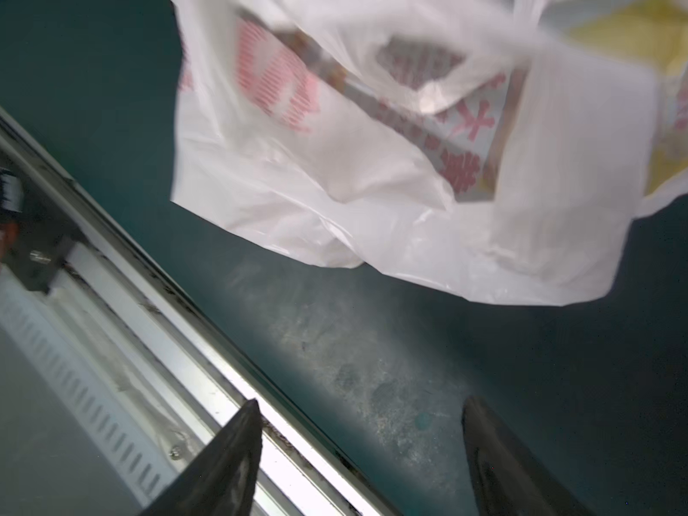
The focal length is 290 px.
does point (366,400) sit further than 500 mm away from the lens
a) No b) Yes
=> a
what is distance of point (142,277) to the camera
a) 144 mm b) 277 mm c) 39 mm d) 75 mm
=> b
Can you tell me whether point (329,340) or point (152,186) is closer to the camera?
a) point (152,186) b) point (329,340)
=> b
